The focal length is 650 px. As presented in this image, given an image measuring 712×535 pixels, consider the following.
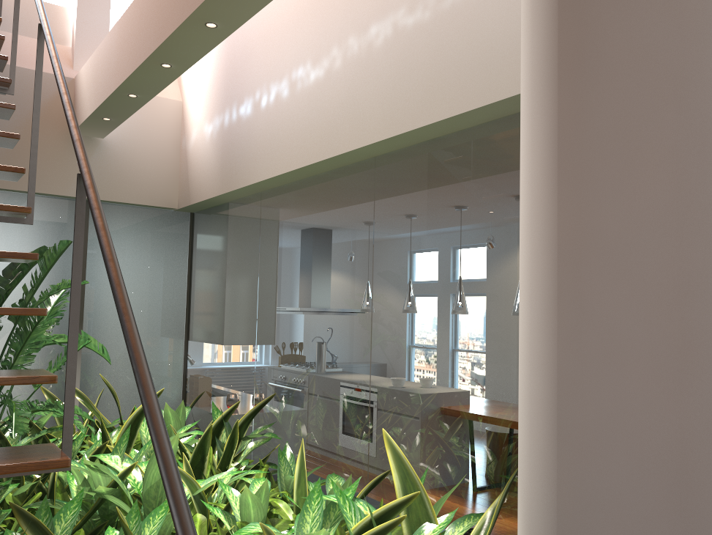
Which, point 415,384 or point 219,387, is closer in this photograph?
point 415,384

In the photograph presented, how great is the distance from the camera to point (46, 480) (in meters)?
3.09

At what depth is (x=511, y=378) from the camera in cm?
230

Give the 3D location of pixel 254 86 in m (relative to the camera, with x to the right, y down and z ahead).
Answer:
(-0.61, -1.08, 3.89)

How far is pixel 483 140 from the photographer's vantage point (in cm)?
249

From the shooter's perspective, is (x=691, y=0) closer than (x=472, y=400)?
Yes

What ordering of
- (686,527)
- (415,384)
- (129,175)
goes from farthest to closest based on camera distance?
(129,175), (415,384), (686,527)

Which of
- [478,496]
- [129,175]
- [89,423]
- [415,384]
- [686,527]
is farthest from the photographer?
[129,175]

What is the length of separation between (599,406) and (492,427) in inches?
58.7

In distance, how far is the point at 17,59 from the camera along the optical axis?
4342 mm

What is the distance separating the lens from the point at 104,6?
4.69 m

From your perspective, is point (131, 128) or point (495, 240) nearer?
point (495, 240)

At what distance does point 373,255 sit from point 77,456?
2.40 metres

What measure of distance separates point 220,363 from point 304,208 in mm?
1424

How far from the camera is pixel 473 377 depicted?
2.46m

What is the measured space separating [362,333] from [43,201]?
8.74 feet

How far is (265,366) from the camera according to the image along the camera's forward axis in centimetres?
386

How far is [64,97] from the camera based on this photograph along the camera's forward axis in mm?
1820

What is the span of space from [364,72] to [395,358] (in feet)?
4.22

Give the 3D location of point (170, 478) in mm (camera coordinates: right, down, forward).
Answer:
(-270, 307, 950)

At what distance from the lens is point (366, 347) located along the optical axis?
120 inches

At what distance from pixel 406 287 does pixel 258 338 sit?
1.45 meters

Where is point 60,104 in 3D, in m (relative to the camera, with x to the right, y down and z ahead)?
(-2.02, -1.11, 4.44)
